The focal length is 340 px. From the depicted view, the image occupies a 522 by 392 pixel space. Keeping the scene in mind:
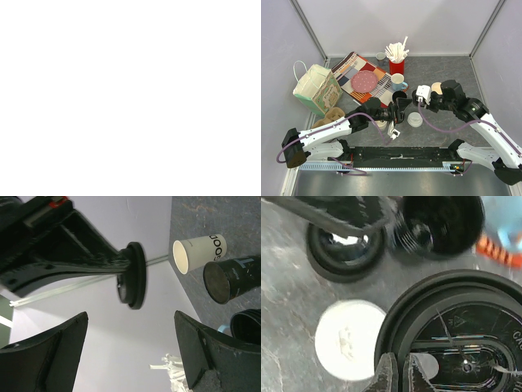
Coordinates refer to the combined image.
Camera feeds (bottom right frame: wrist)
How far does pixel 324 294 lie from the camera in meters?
0.401

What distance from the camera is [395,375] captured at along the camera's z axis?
0.116 metres

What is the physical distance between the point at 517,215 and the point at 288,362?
0.310m

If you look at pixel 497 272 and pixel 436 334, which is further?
pixel 497 272

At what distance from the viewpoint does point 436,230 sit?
41.0 centimetres

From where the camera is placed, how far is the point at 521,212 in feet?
1.221

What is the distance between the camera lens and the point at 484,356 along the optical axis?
0.146 metres

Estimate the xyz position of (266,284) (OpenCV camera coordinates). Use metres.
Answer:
(-0.141, -0.010, 0.386)

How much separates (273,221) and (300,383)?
18.9 cm

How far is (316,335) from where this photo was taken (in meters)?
0.368

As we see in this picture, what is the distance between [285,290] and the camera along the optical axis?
15.36 inches

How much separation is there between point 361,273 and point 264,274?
11.2 centimetres

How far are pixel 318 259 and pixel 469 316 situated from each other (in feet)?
0.817

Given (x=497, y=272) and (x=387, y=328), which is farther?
(x=497, y=272)

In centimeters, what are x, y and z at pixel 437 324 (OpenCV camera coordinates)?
(2.1, 1.4, 14.7)

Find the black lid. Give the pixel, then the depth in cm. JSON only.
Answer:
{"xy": [476, 345], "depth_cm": 14.5}

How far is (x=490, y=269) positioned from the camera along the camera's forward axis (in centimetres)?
46.1

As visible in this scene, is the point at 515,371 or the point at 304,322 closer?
the point at 515,371
